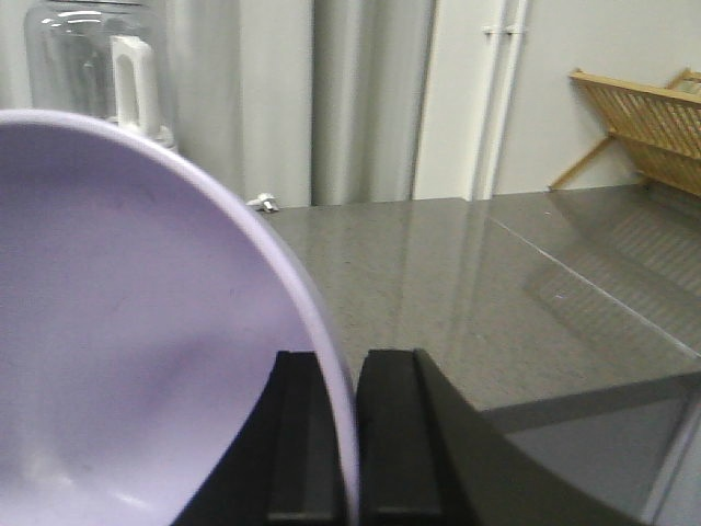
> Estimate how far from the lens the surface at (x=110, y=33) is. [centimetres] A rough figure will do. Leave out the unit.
78
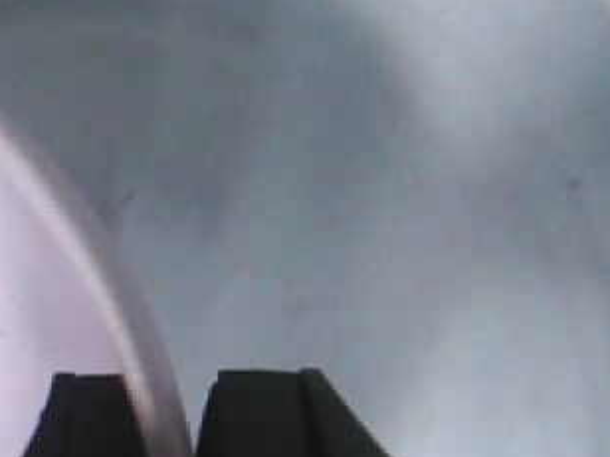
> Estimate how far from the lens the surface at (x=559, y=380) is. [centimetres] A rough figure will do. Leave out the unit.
16
